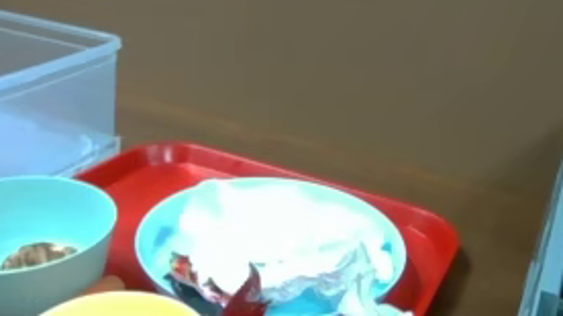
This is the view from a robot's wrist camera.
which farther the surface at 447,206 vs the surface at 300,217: surface at 447,206
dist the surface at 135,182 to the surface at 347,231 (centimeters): 20.7
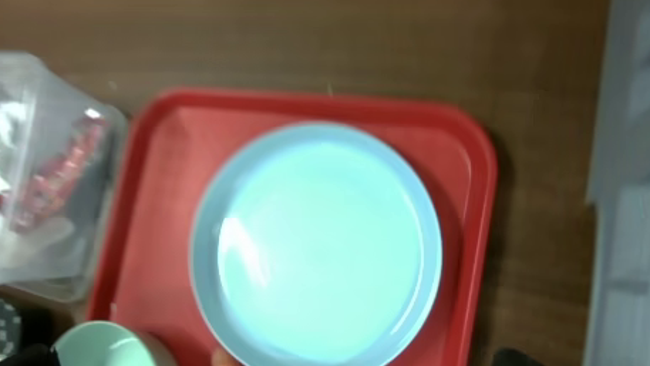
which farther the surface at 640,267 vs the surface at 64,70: surface at 64,70
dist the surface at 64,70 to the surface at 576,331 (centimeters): 50.3
